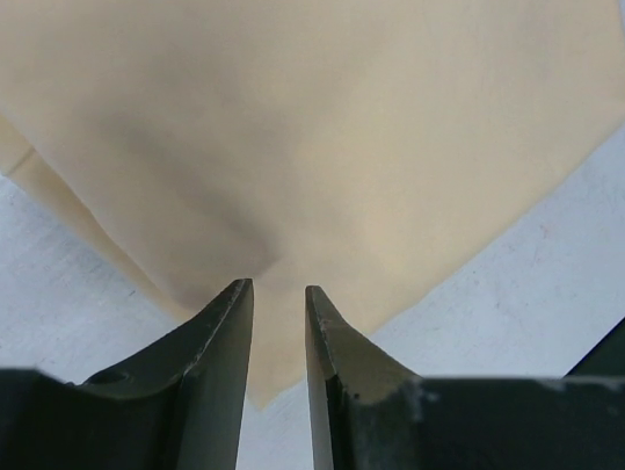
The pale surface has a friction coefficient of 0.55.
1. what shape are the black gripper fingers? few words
tapered, narrowing toward the tips
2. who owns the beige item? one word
Unknown
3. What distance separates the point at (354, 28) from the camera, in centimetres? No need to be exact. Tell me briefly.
17 cm or so.
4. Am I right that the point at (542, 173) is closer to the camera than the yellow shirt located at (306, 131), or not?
no
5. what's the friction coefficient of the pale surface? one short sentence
The pale surface's friction coefficient is 0.55.
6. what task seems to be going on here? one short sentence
The gripper seems to be handling or folding a beige cloth.
